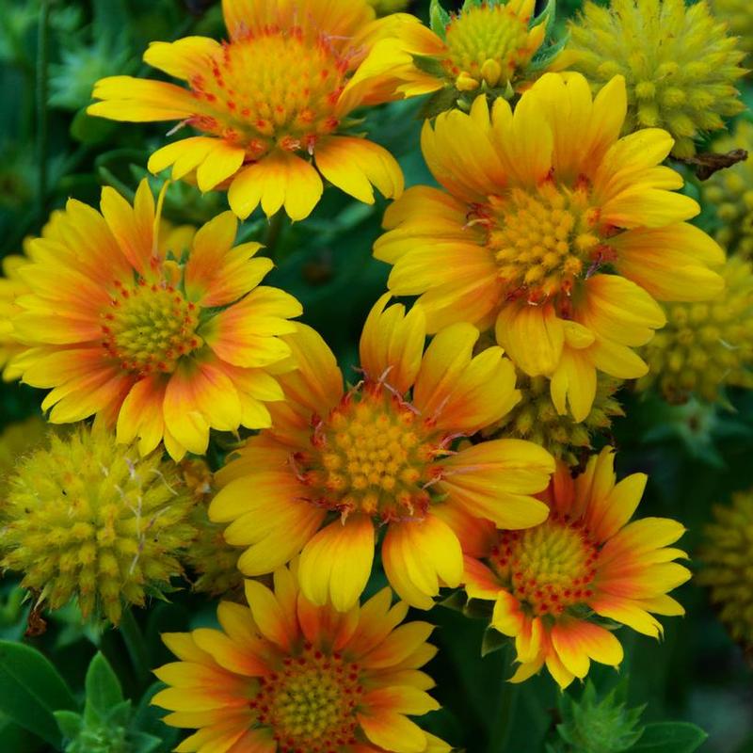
For the leaf at pixel (101, 689), the width is 0.3 inches.
The green stem at pixel (135, 646) and the leaf at pixel (101, 689) sit about 0.8 inches from each other.
